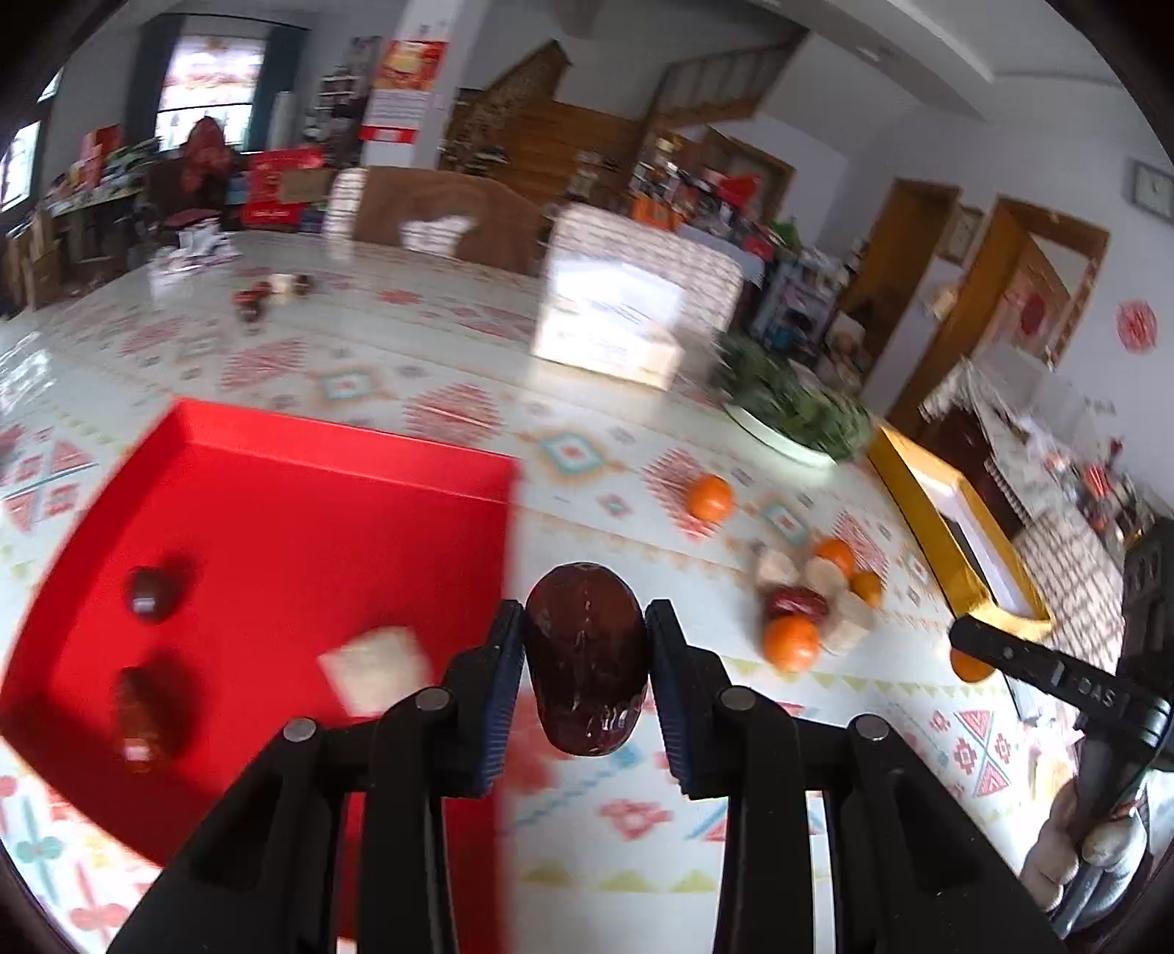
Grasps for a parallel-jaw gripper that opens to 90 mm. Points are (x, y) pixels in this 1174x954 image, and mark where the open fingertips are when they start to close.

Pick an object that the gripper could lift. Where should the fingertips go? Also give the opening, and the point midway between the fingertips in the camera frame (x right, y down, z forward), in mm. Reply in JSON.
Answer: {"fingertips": [[690, 478], [715, 542]], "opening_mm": 66, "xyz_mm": [83, 10, 312]}

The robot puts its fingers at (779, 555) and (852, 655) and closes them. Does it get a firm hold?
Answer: Yes

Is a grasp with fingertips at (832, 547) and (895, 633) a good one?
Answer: No

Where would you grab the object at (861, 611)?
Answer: [[795, 553], [865, 645]]

